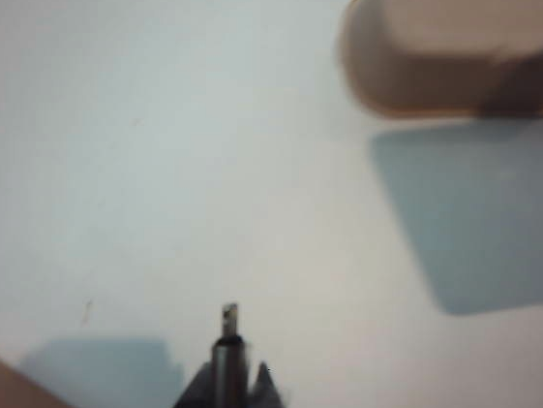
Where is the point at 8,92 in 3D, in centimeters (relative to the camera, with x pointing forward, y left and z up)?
(32.4, 19.2, 8.1)

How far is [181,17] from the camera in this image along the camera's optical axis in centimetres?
35.2

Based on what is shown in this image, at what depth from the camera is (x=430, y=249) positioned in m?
0.31

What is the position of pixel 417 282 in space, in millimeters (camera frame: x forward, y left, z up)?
(307, -102, -55)

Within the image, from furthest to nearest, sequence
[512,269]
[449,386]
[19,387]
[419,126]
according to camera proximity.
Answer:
[419,126]
[512,269]
[449,386]
[19,387]

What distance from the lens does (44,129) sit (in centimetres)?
31.8

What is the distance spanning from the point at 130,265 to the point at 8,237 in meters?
0.08

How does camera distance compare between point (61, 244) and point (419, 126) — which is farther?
point (419, 126)

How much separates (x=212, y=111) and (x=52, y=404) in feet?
0.71

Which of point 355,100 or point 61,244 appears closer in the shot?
point 61,244

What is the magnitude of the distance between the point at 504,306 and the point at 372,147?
14.6 centimetres

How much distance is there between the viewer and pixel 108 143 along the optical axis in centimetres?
31.9

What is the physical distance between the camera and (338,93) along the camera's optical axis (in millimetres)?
343

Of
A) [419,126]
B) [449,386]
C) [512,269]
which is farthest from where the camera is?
[419,126]

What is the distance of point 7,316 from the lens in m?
0.28

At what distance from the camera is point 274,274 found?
0.987 feet

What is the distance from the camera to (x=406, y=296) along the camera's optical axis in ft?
0.99

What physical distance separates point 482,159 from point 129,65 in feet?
0.92

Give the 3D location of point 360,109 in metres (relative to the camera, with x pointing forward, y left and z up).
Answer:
(0.340, -0.069, 0.074)

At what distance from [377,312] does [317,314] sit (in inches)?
1.63

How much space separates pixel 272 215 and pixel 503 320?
176 millimetres

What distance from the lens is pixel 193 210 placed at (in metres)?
0.31
